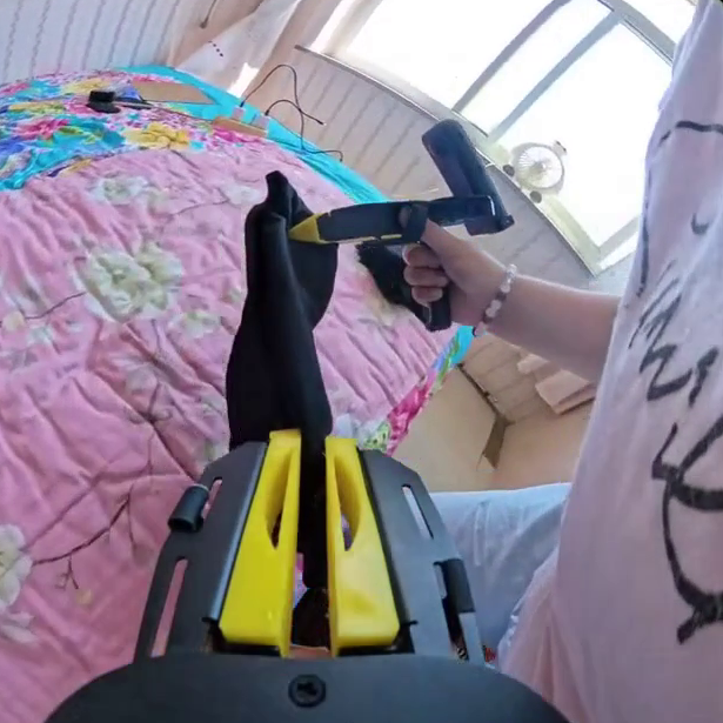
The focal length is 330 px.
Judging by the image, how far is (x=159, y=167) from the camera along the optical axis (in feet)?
2.05

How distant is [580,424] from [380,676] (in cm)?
173.8

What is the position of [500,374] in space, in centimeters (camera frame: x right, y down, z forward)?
(82.5, 5.2, 190.4)

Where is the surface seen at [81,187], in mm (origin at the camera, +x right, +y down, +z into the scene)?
(-522, -380, 466)

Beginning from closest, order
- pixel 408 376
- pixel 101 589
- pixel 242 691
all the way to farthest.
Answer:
pixel 242 691, pixel 101 589, pixel 408 376

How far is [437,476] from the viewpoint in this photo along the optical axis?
1.41 meters

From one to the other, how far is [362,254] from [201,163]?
18.78 inches

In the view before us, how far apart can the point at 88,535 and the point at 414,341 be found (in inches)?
26.00

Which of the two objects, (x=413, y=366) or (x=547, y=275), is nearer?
(x=413, y=366)

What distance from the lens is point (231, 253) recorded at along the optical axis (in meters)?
0.58

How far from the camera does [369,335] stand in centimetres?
64.1

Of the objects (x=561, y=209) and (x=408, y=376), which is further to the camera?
(x=561, y=209)

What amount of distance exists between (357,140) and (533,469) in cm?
194.1

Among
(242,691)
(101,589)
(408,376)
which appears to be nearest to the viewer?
(242,691)

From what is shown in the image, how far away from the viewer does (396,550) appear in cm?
7.1

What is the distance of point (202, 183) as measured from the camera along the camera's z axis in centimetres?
65.7

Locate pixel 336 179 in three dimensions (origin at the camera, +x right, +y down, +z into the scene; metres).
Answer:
(-0.069, -0.627, 1.066)

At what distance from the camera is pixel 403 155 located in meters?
1.62

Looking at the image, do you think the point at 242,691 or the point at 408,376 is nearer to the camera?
the point at 242,691

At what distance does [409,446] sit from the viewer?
1.42 meters

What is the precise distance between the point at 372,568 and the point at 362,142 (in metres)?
2.05

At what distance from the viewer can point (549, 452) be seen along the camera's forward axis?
1.46 metres

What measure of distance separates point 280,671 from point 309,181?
43.47 inches
